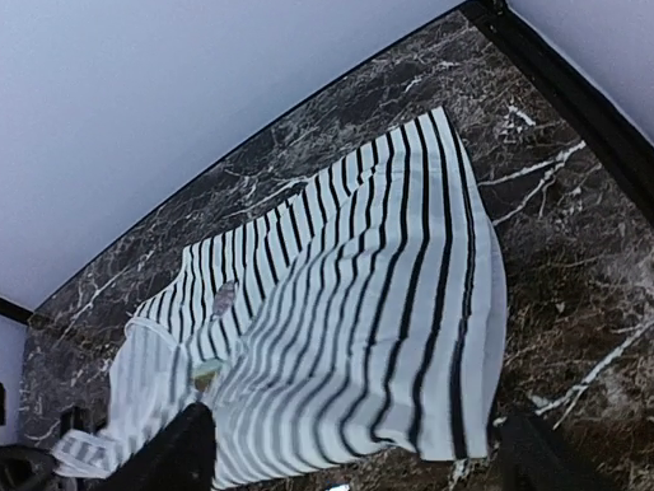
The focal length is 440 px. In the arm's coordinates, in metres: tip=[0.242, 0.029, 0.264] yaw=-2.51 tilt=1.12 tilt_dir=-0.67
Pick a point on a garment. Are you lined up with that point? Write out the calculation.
Garment: at (354, 345)
Spot straight below the gripper: (524, 447)
Gap right in the image ≈ -0.134 m
Gap up in the image ≈ 0.103 m
Image right, in the arm's axes = (cos(yaw), sin(yaw)) = (cos(-2.51), sin(-2.51)) = (-0.807, -0.590)
Image up, in the arm's axes = (-sin(yaw), cos(yaw)) = (0.590, -0.807)
Move = gap right × image right + gap up × image up = -0.134 × (-0.807, -0.590) + 0.103 × (0.590, -0.807) = (0.169, -0.004) m
Goal = tip + move = (0.242, 0.029) + (0.169, -0.004) = (0.411, 0.025) m
Distance to move = √(0.169² + (-0.004)²) = 0.169 m
Lined up (within 0.02 m)? 0.169 ≥ 0.02, so no
